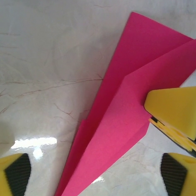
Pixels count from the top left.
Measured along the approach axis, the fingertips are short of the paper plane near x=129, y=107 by 0.043 m.
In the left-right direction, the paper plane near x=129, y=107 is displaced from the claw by 0.027 m right.
